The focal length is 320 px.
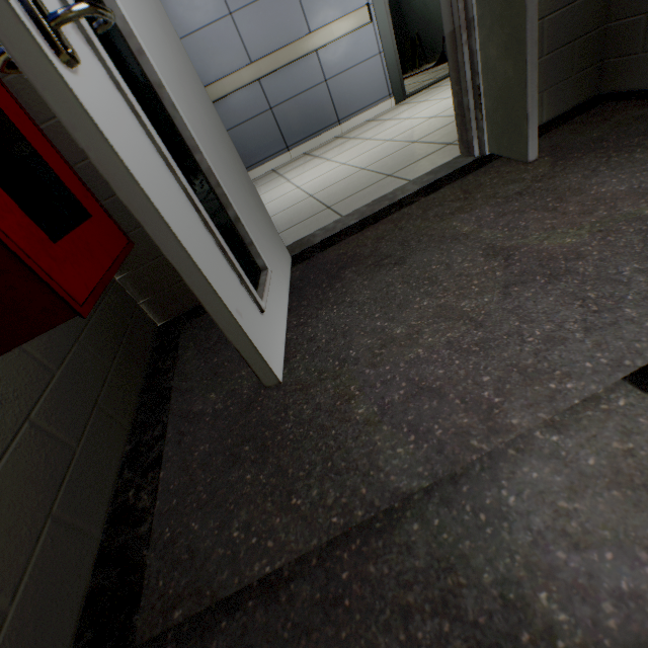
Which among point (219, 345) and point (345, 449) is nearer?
point (345, 449)

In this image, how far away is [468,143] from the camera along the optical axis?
1.98 meters

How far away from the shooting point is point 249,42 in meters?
3.87

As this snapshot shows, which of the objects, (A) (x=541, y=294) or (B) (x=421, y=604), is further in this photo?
(A) (x=541, y=294)

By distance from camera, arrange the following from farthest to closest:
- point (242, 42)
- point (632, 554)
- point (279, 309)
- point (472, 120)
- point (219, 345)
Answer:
point (242, 42)
point (472, 120)
point (219, 345)
point (279, 309)
point (632, 554)

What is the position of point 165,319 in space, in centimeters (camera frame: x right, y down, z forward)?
(-93, -3, 189)

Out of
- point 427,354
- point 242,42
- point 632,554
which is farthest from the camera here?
point 242,42

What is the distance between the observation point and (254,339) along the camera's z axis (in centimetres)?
101

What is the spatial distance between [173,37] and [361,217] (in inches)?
46.1

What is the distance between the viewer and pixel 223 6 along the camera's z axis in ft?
12.0

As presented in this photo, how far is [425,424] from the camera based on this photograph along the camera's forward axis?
0.79 m

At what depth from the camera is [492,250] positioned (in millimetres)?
1215

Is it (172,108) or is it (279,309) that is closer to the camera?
(172,108)

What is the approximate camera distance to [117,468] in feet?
3.58

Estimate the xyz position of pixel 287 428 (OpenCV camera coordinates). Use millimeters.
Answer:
(-109, 308, 953)

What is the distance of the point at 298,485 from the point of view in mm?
804

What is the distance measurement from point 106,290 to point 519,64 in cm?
216

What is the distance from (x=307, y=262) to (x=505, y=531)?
1443 mm

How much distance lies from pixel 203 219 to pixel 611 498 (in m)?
1.10

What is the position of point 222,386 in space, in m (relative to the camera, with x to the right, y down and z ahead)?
(-0.39, 0.24, 1.23)

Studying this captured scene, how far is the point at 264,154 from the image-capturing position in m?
4.49

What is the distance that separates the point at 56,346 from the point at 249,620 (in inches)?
40.6

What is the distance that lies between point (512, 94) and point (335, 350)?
1520 mm
